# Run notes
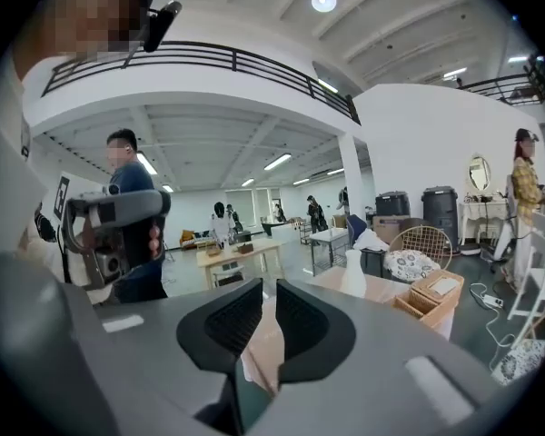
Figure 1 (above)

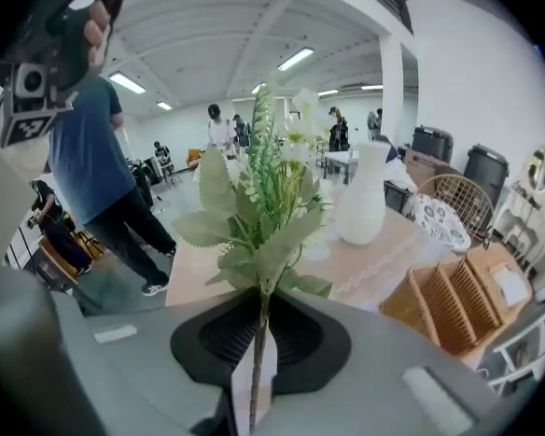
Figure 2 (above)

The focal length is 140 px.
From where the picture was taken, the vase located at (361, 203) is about 0.24 meters away.
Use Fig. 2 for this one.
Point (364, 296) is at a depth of 0.19 meters.
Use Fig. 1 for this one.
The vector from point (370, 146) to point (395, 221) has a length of 1.95 meters.
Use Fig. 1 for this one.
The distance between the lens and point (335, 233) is 2.12 meters.
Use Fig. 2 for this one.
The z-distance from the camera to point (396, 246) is 0.26 meters.
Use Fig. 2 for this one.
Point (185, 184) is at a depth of 3.87 meters.
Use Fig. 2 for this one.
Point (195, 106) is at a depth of 4.10 meters.
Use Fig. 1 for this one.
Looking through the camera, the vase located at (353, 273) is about 0.44 meters away.
